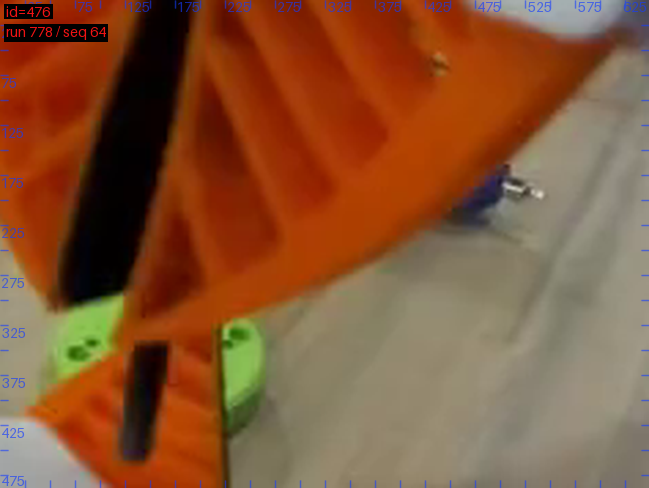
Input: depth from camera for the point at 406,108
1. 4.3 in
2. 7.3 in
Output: 1
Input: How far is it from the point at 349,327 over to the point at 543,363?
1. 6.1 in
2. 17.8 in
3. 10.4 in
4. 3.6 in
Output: 4
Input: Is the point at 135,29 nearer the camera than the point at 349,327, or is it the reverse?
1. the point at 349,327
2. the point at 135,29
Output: 2
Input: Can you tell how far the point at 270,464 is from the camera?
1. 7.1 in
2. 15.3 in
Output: 2
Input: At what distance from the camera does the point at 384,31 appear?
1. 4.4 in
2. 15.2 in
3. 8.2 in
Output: 1
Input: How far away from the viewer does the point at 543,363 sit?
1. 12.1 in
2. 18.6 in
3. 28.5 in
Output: 2
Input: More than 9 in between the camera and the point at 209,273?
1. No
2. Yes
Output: 1
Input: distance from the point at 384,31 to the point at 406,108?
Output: 0.4 in
